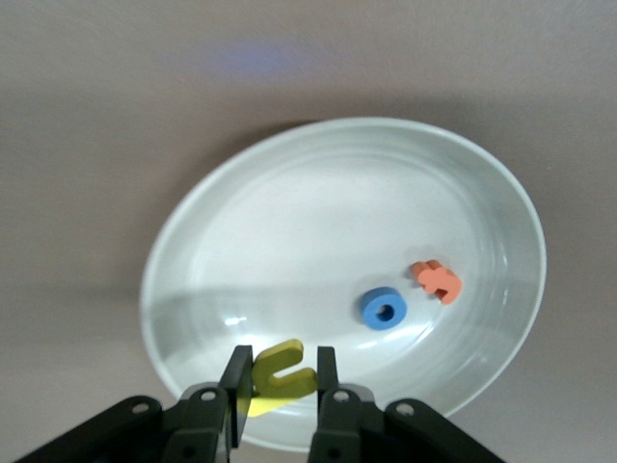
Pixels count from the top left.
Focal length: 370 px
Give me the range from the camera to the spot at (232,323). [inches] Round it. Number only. 8
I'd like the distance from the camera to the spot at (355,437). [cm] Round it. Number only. 9
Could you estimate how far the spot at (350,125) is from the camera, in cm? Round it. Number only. 14
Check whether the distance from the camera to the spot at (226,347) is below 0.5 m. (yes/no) Yes.
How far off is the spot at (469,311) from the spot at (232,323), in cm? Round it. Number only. 13
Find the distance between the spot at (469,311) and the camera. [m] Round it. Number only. 0.21
